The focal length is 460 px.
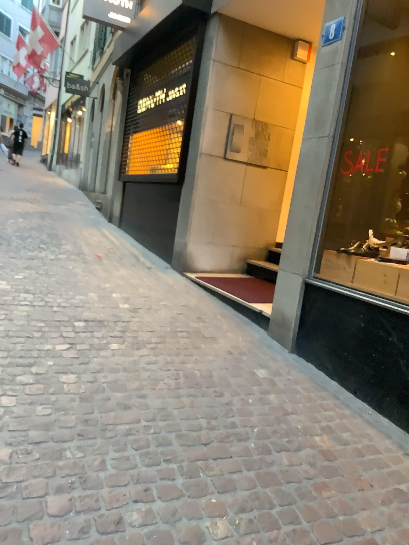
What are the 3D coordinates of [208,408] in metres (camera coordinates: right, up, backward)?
(0.03, -0.75, -2.43)

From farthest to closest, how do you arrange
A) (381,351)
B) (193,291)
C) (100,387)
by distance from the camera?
(193,291) > (381,351) > (100,387)

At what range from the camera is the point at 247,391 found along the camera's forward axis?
8.84ft

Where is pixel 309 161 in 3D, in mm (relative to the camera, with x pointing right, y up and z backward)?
(779, 776, -3393)

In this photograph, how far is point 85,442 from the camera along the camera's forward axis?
1.98m

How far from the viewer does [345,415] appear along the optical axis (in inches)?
102

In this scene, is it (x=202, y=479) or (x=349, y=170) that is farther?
(x=349, y=170)

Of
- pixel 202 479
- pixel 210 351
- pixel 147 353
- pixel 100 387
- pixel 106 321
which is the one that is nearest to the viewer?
pixel 202 479

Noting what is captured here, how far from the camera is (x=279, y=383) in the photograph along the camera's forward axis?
2877 mm

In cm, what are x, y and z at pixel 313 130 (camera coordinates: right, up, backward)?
(81, 101, -340)

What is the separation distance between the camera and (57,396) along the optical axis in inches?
91.3

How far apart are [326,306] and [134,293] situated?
1831 millimetres

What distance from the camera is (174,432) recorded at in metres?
2.16

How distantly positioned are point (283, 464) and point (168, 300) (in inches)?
92.5

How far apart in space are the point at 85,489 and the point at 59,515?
147 millimetres

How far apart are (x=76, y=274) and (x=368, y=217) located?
2744mm

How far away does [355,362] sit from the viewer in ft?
9.43

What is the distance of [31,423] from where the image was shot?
6.74 feet

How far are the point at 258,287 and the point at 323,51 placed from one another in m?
2.35

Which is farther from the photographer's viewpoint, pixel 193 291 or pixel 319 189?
pixel 193 291

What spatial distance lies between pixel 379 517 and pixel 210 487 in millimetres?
682

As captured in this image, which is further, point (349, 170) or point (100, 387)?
point (349, 170)

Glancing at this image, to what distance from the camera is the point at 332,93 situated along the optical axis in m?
3.29
